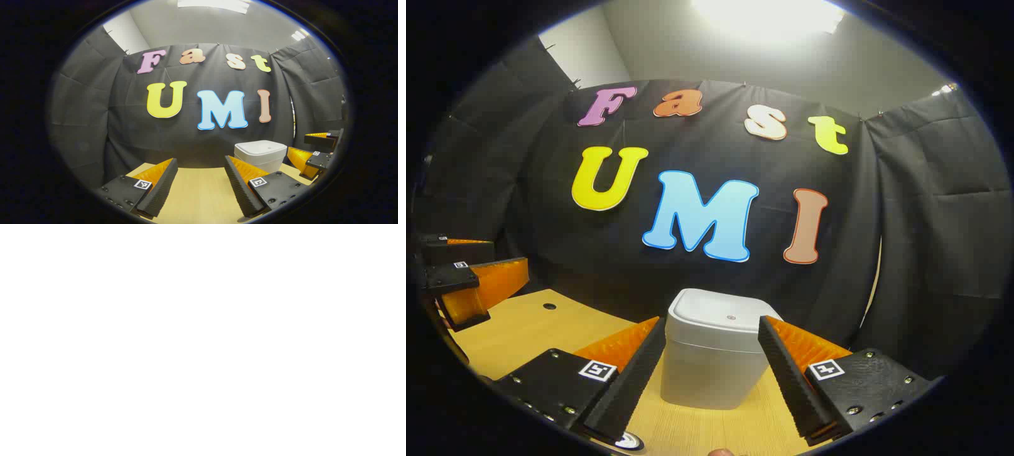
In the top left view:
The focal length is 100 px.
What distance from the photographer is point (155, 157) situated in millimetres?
764

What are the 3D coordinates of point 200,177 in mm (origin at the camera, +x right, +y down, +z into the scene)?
(19, 522, 586)

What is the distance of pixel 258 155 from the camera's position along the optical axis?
31.5 cm

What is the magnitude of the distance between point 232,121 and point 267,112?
0.415 metres

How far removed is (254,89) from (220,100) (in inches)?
15.65

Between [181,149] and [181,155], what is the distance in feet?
0.206

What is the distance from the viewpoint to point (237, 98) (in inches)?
32.82

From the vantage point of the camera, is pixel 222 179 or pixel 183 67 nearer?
pixel 222 179

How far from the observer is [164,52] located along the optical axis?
0.927 meters

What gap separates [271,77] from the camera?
880 millimetres

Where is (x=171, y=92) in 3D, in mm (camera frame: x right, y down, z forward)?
(-243, -215, 846)

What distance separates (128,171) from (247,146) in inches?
47.83

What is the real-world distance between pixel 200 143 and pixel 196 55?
102.7 centimetres

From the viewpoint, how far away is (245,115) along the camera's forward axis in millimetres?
812

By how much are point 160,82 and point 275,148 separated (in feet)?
3.406

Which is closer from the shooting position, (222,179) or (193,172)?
(222,179)

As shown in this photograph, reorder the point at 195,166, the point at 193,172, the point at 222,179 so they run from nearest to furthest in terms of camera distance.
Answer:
the point at 222,179 < the point at 193,172 < the point at 195,166

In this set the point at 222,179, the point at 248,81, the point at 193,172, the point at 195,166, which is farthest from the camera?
the point at 248,81

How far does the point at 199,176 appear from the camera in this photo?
60.1 centimetres

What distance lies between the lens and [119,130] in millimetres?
770

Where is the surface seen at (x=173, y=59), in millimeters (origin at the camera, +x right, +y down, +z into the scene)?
(-269, -679, 918)

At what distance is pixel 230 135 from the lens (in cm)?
78.5
